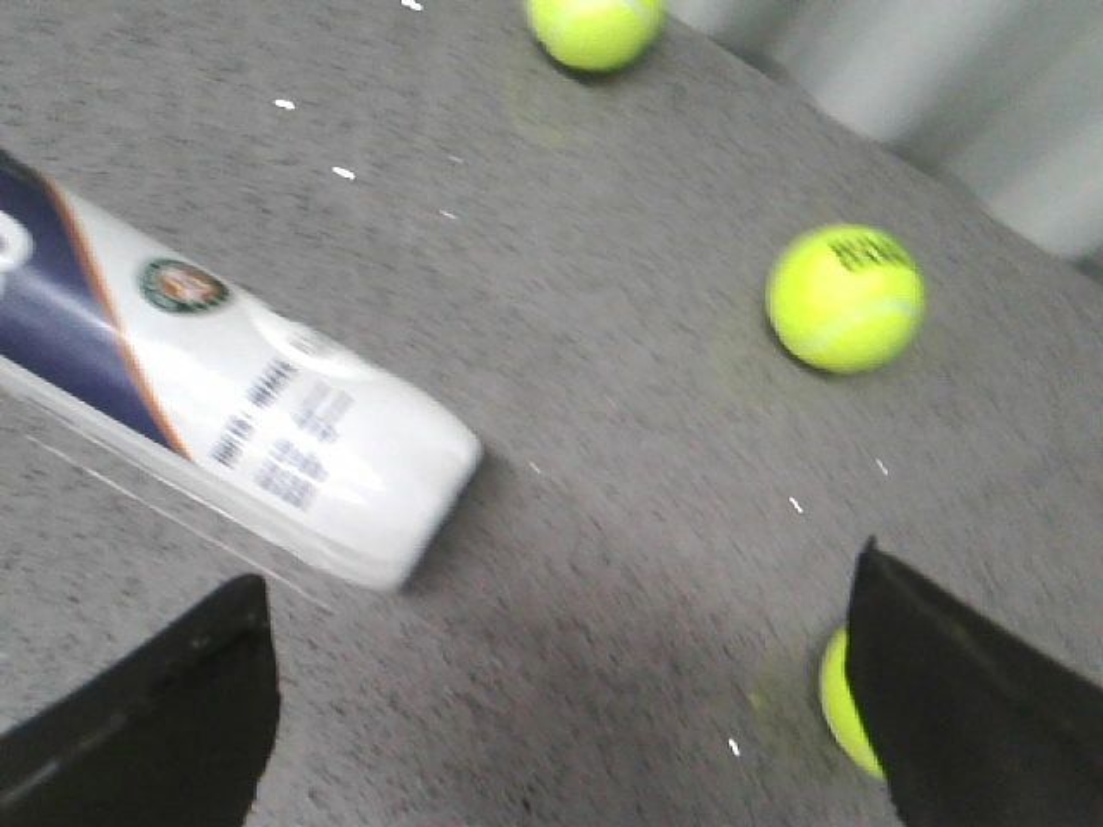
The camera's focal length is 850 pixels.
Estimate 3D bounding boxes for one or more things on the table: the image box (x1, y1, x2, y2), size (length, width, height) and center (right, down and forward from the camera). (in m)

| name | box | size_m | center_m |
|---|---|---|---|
| yellow tennis ball | [767, 224, 924, 374] | [0.066, 0.053, 0.064] | [0.130, -0.049, 0.403] |

